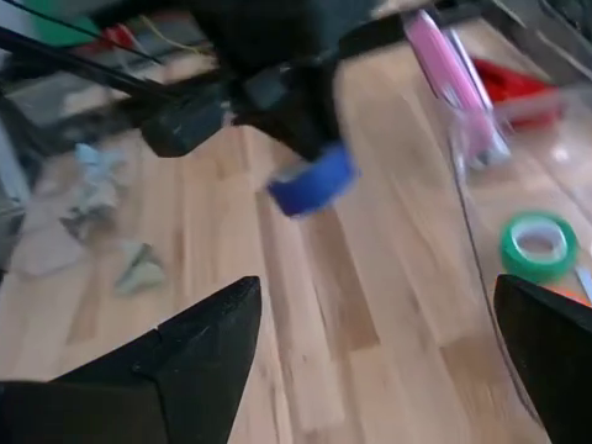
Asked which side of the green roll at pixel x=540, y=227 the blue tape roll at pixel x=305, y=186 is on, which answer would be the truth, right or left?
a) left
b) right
a) left

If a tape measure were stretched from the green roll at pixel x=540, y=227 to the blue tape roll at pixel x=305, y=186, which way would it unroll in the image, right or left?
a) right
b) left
b) left

